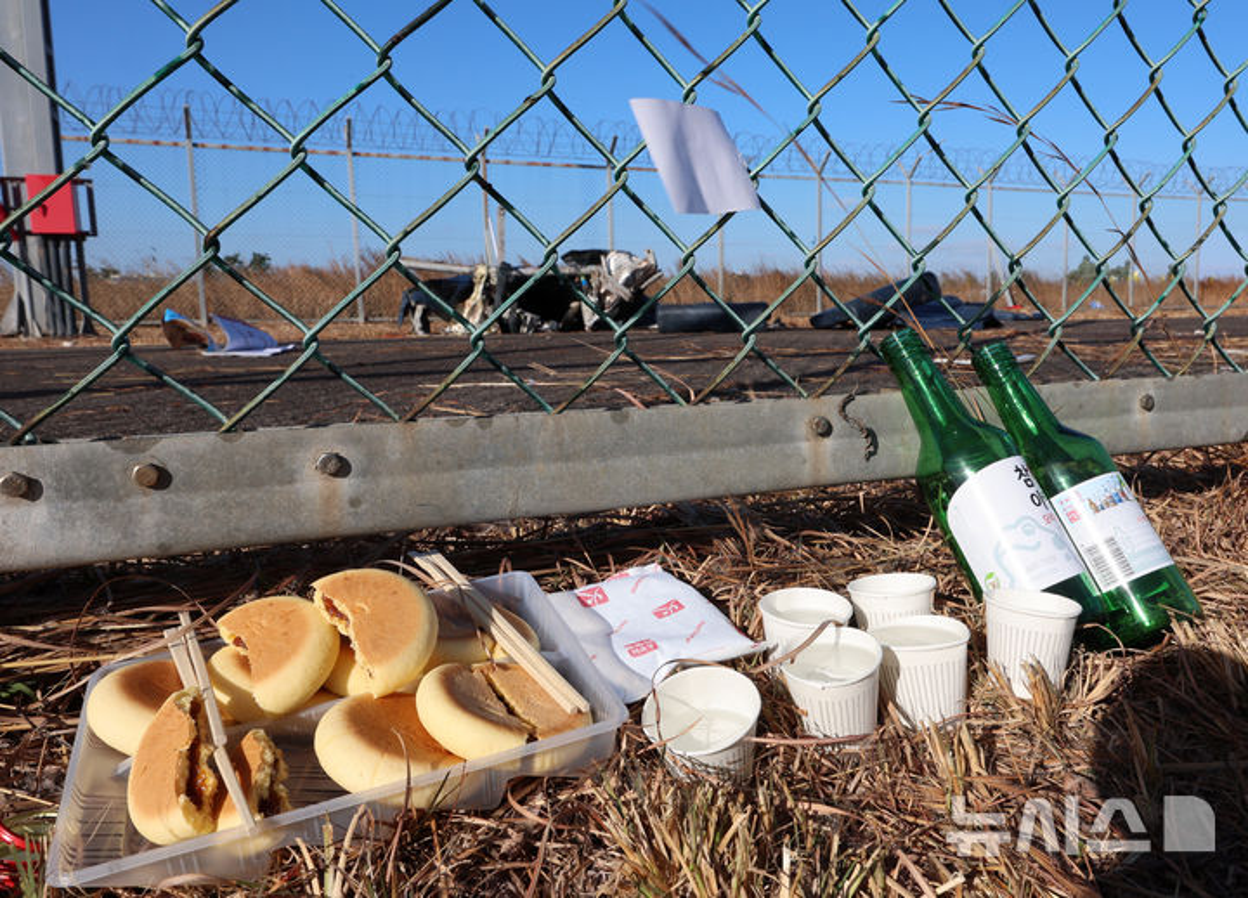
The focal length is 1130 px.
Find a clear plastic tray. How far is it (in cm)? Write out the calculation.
Position in the image: (312, 796)
Edge pixels: (47, 858), (609, 692)
Apparent size = √((609 − 47)² + (858 − 692)²) = 586 px
Real size ≈ 27.2 cm
Distance from the camera = focal length × real size / apparent size = 1130 × 27.2 / 586 = 52.5 cm
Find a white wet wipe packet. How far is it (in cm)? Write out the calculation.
Position in the image: (647, 626)
Edge pixels: (555, 609), (765, 644)
Apparent size = √((765 − 555)² + (644 − 609)²) = 213 px
Real size ≈ 12.7 cm
Distance from the camera = focal length × real size / apparent size = 1130 × 12.7 / 213 = 67.4 cm
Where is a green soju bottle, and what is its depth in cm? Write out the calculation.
Position in the image: (1092, 507)
Edge pixels: (988, 344), (1165, 628)
Apparent size = √((1165 − 988)² + (628 − 344)²) = 335 px
Real size ≈ 20.8 cm
Distance from the camera = focal length × real size / apparent size = 1130 × 20.8 / 335 = 70.2 cm
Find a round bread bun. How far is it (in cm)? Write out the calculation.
Position in the image: (174, 774)
Edge pixels: (167, 843), (182, 690)
Apparent size = √((182 − 167)² + (843 − 690)²) = 154 px
Real size ≈ 6.8 cm
Distance from the camera = focal length × real size / apparent size = 1130 × 6.8 / 154 = 49.9 cm
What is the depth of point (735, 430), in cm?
72.9
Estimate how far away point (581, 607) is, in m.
0.694
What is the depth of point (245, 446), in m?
0.611
